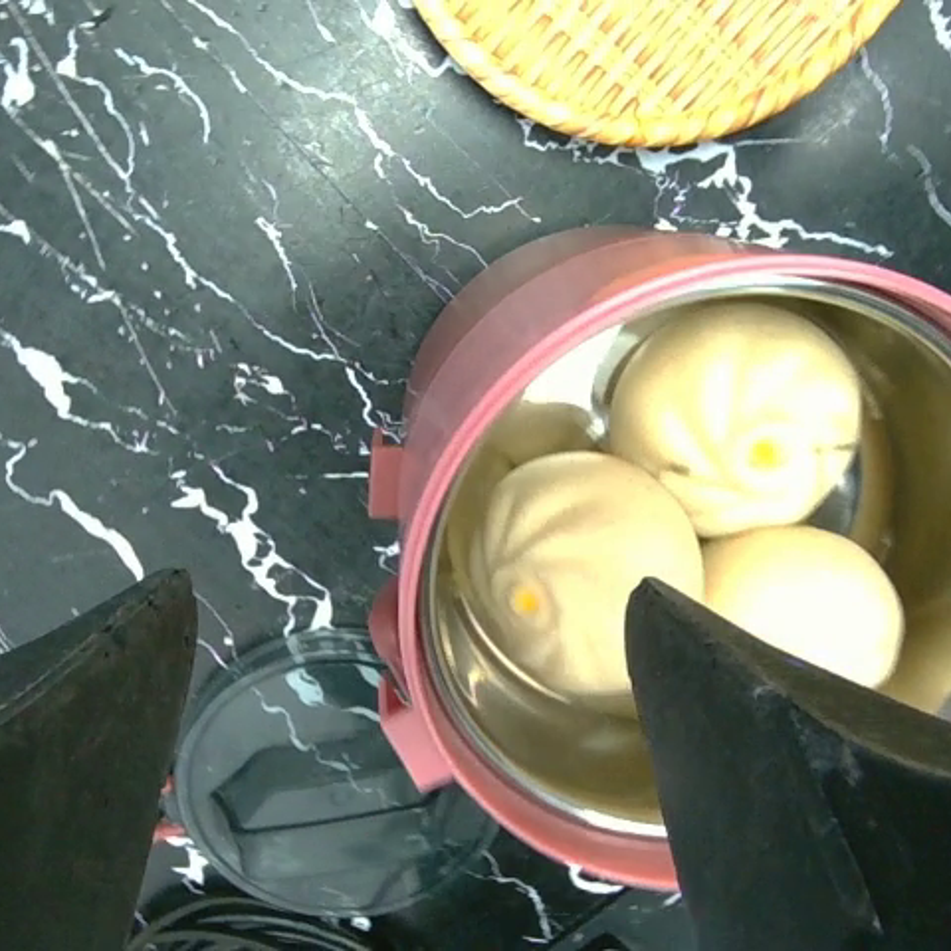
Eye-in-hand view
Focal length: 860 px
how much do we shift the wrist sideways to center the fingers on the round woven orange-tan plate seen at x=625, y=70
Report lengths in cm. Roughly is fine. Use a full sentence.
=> The lateral offset of the round woven orange-tan plate from the gripper fingertips is 7cm to the right.
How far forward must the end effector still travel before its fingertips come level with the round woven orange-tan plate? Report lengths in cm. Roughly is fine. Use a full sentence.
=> For the fingertips to be even with the round woven orange-tan plate, the arm must advance 20cm.
